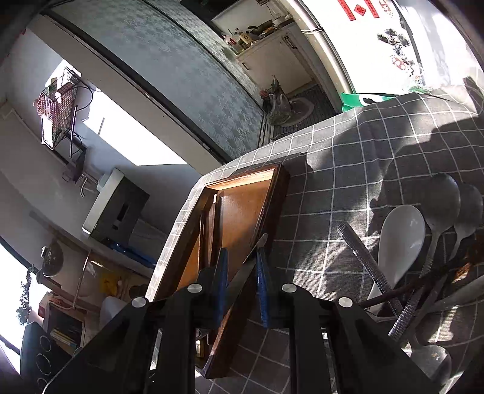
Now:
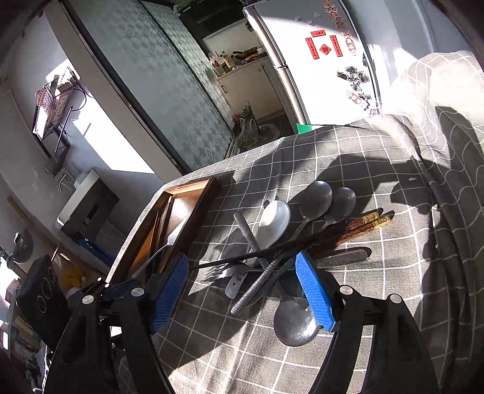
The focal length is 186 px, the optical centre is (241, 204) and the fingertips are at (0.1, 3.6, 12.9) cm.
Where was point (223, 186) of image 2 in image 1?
[294, 176]
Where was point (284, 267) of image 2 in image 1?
[424, 309]
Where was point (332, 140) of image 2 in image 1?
[426, 113]
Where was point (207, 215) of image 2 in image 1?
[279, 222]
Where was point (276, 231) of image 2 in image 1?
[406, 252]
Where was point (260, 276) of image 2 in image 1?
[393, 327]
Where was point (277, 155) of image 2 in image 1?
[364, 131]
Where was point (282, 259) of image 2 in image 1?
[421, 296]
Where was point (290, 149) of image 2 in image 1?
[379, 123]
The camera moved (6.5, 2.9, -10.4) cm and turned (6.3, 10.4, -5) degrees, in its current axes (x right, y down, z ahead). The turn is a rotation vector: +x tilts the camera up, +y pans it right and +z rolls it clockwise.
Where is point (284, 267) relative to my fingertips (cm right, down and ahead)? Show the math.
In image 1: (424, 309)
Lens distortion: too large to triangulate
Depth by eye ≈ 18.7 cm
Right of the camera ≈ 4.6 cm
Down from the camera ≈ 6.8 cm
From the fingertips = (right, down, depth) − fingertips = (4.6, 6.8, 18.7) − (0.1, 3.6, 12.9) = (4.5, 3.2, 5.8) cm
If I closed now, would that point be between the fingertips? no
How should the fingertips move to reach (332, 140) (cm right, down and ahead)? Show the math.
In image 1: (426, 113)
Lens distortion: too large to triangulate
Depth by eye ≈ 28.5 cm
Right of the camera ≈ 15.9 cm
Down from the camera ≈ -11.1 cm
From the fingertips = (right, down, depth) − fingertips = (15.9, -11.1, 28.5) − (0.1, 3.6, 12.9) = (15.8, -14.7, 15.6) cm
If I closed now, would that point be between the fingertips? no
